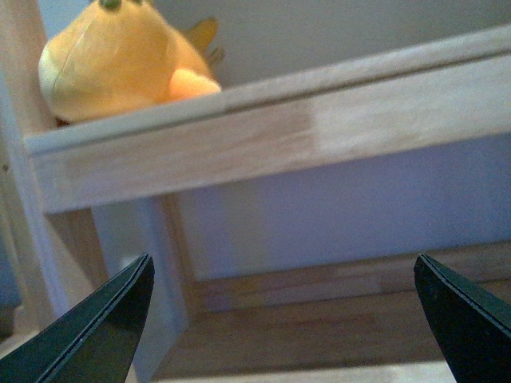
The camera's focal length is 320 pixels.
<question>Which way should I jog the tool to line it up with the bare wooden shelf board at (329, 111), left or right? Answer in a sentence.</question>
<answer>Horizontally, the bare wooden shelf board at (329, 111) is offset from the gripper to the right.</answer>
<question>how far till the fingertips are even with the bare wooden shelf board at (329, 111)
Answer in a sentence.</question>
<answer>The bare wooden shelf board at (329, 111) lies ahead of the gripper tips, along the gripper axis, by 154 millimeters.</answer>
